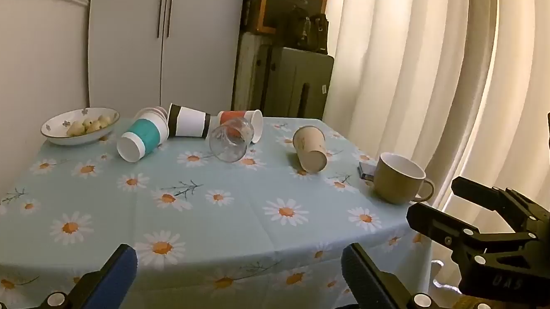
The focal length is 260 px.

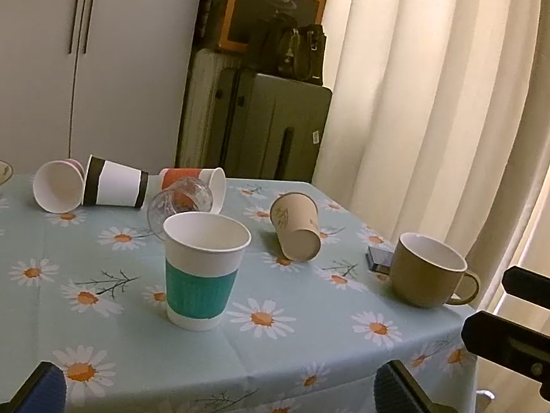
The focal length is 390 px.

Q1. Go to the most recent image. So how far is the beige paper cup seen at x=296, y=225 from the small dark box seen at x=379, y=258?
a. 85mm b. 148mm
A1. b

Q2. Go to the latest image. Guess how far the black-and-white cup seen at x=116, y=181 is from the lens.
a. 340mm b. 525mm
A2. b

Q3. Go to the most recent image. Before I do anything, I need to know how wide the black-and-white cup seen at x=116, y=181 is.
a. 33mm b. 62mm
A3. b

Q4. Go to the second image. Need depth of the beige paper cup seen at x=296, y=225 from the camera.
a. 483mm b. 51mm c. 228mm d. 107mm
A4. a

